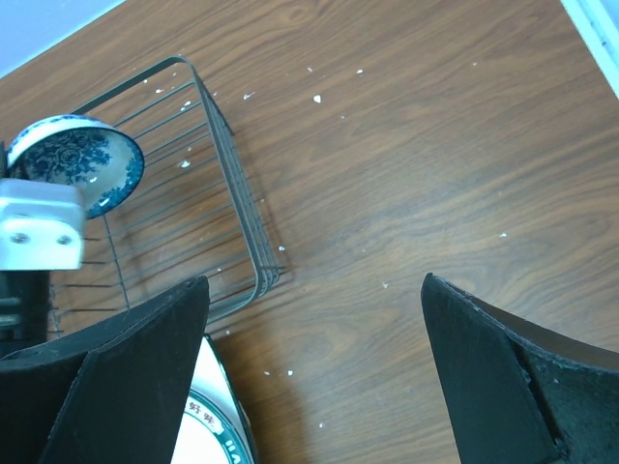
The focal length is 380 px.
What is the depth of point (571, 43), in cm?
38.4
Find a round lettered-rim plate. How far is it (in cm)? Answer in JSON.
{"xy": [207, 439], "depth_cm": 36.2}
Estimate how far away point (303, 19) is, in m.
0.459
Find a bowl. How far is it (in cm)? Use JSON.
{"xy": [75, 150], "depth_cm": 35.0}
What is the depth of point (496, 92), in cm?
39.6
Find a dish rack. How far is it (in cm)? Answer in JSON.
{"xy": [188, 222], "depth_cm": 46.9}
